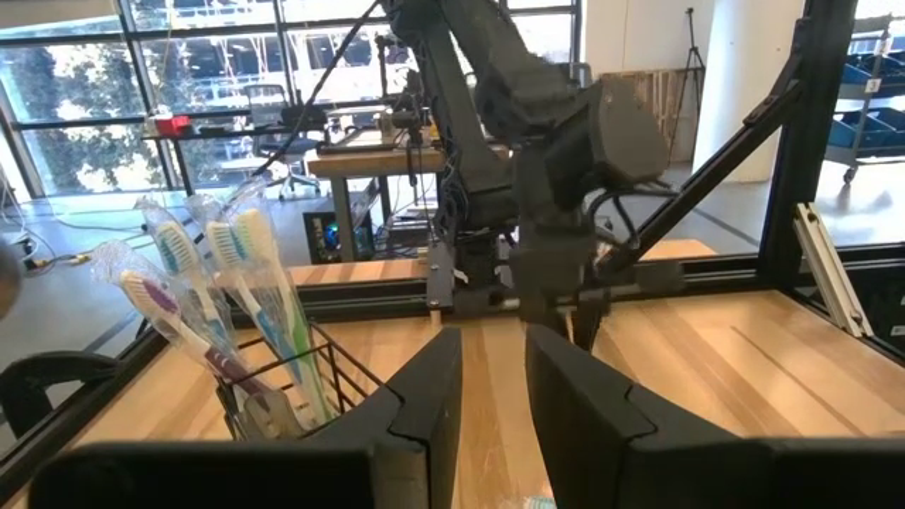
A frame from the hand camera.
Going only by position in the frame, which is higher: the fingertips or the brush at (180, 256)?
the brush at (180, 256)
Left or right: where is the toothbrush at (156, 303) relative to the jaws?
left
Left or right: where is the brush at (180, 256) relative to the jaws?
left
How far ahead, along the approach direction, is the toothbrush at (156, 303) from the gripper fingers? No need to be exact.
4 inches
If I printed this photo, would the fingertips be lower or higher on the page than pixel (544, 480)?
higher
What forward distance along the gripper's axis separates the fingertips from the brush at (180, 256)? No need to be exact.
6 inches
